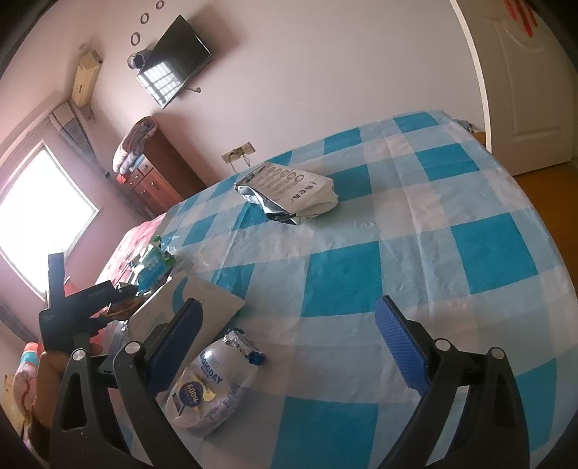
Q: How far does the surface at (208, 170) lie from the point of view of this shot, in meters?
A: Approximately 1.934 m.
Q: How far does the surface at (286, 180) lie from the point of view of this shot, in meters?
A: Approximately 0.231 m.
Q: How far does the surface at (466, 261) lie from the point of view of this shot, in meters?
A: Approximately 0.109 m.
Q: How far does the surface at (393, 168) lie from the point of view of this shot, in meters?
A: Approximately 0.201 m.
